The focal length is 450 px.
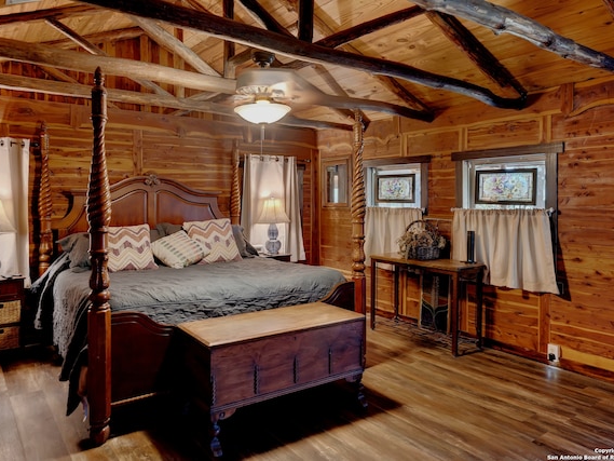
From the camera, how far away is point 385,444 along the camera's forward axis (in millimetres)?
2650

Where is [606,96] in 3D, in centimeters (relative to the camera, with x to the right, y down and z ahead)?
(239, -107, 368)

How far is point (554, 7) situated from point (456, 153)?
1.70 metres

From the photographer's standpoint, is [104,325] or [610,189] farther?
[610,189]

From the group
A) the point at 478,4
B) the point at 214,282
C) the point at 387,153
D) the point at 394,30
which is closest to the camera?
the point at 478,4

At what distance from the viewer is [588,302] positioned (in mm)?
3808

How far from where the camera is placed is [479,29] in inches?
142

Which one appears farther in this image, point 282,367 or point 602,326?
point 602,326

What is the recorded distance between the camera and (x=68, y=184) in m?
4.57

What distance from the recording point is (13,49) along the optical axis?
2.74 metres

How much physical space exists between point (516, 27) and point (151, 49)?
412cm

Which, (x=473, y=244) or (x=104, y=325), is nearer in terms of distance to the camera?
(x=104, y=325)

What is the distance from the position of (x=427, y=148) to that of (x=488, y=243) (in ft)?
4.16

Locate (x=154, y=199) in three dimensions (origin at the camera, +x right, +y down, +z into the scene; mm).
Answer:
(-1675, -345, 4936)

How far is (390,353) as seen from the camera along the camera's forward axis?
13.9ft

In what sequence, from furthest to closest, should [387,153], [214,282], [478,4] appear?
[387,153] → [214,282] → [478,4]

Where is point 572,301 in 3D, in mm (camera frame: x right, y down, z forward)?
(2253, 605, 3908)

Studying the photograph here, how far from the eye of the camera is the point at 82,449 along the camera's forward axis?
253cm

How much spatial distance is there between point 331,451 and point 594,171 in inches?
120

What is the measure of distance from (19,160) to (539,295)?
196 inches

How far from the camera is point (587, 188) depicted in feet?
12.5

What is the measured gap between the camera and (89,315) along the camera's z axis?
101 inches

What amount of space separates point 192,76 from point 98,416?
8.02 feet
